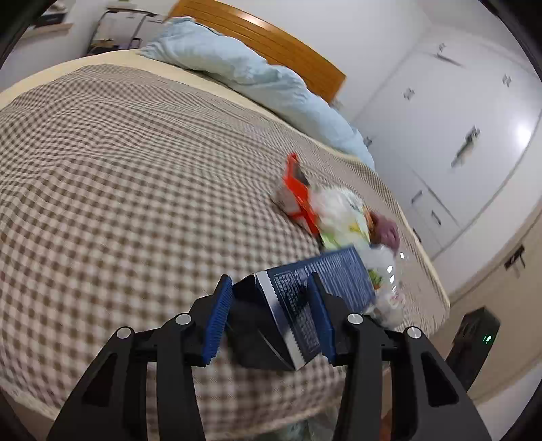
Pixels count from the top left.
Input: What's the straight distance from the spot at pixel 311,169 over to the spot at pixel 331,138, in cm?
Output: About 49.2 centimeters.
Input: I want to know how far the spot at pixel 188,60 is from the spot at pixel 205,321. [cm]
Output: About 114.7 centimeters.
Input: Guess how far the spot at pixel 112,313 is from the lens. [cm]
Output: About 10.9 centimeters.
